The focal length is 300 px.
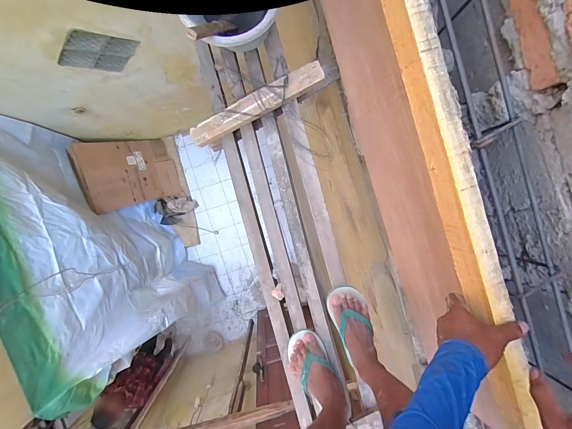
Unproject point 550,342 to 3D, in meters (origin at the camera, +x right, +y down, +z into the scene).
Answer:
(0.468, 0.227, 0.529)

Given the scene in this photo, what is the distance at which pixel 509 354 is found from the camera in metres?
0.44

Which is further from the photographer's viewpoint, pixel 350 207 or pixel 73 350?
pixel 73 350

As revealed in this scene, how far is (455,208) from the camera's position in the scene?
43.3cm

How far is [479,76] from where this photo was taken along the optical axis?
52.2cm

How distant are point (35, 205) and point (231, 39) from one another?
233.7cm

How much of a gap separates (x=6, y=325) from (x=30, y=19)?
1753 mm

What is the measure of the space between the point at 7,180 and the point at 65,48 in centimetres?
102.6

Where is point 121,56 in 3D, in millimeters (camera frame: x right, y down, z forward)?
(-1116, -1070, 2029)

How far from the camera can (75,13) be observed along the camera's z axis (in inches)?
64.99

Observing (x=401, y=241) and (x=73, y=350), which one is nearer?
(x=401, y=241)

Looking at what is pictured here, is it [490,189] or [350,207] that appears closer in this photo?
[490,189]

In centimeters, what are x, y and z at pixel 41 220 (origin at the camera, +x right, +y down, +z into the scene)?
(-183.2, 4.2, 224.3)

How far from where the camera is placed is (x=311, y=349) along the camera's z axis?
0.85 metres

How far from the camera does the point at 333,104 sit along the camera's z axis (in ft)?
3.72

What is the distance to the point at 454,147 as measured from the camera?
16.36 inches

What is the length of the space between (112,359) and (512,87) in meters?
2.82

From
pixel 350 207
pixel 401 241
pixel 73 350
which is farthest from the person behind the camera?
pixel 73 350

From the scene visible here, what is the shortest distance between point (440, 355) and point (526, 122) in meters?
0.38

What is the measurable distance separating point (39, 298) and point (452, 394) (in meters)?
2.54

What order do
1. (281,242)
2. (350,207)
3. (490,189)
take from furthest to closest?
(350,207)
(281,242)
(490,189)

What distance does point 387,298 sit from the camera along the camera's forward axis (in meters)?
1.27

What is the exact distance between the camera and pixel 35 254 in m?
2.10
